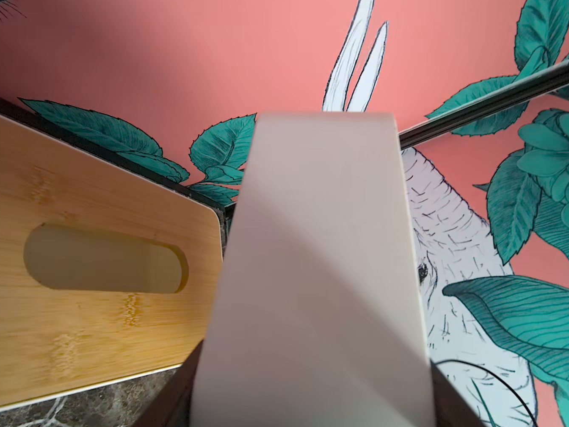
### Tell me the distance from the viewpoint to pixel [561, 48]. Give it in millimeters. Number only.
548

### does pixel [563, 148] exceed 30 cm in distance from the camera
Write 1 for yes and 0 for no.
1

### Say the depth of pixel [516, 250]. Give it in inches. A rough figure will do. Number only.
23

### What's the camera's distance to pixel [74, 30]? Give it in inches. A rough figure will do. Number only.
15

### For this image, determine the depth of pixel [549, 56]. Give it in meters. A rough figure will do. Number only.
0.56

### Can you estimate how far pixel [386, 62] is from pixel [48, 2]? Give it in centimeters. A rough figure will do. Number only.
52

